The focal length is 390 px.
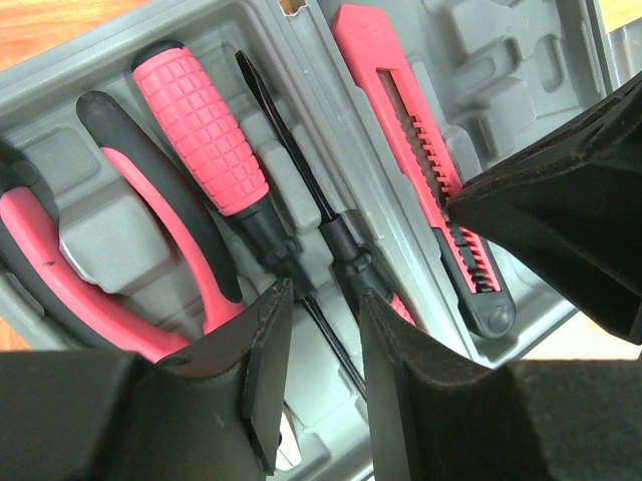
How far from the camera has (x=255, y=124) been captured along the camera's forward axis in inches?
5.69

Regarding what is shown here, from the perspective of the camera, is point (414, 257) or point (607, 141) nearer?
point (607, 141)

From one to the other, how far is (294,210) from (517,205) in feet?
0.262

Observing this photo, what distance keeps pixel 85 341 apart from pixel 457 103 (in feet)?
0.570

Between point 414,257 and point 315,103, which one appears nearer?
point 315,103

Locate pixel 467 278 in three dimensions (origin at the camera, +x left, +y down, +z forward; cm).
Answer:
(-6.4, 1.5, 17.6)

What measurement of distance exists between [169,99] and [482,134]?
0.131m

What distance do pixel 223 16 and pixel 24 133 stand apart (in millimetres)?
75

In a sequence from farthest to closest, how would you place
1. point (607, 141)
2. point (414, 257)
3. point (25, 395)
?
point (414, 257)
point (607, 141)
point (25, 395)

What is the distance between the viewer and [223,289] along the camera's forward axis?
14.3cm

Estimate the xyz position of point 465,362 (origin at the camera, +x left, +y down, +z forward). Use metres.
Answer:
(-0.028, 0.023, 0.078)

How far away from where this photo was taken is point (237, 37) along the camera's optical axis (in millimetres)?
139

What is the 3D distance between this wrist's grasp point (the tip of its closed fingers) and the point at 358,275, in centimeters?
1.8

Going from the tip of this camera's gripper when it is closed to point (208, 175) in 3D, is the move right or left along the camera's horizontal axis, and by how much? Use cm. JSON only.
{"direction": "left", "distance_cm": 4.0}

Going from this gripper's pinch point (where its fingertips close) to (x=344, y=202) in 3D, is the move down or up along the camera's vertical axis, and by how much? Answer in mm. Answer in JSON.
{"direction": "up", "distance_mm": 35}

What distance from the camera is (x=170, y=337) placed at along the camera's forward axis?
0.467 ft

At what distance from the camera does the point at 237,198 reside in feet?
0.447

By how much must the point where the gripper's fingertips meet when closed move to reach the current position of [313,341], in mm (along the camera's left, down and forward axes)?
(5, 21, 9)

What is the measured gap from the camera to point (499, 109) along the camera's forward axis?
17.3 centimetres

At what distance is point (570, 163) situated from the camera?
10.8 cm

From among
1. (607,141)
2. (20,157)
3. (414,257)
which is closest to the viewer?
(607,141)

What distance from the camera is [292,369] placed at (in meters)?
0.156

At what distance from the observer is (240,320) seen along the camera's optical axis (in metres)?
0.102

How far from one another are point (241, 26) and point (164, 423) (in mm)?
134

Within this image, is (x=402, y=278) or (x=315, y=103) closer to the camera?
(x=315, y=103)

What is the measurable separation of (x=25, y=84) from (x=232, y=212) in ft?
0.224

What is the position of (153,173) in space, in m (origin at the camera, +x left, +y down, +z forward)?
(0.057, -0.023, 0.129)
